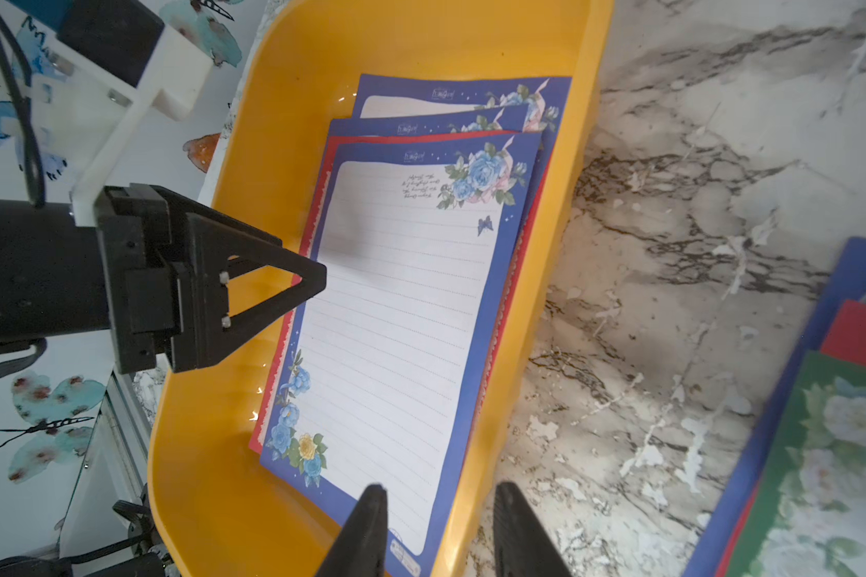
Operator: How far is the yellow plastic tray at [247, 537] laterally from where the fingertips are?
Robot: 12.7 cm to the left
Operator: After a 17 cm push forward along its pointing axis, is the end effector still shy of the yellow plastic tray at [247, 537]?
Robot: nope
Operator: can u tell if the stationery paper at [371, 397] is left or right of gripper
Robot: left
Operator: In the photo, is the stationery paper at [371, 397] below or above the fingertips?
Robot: above
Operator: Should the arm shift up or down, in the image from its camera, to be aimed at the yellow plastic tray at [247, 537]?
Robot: down
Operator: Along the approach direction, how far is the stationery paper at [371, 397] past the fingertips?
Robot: 11.9 cm
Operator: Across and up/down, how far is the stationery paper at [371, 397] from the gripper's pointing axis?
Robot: 4.1 cm to the left, 6.5 cm down
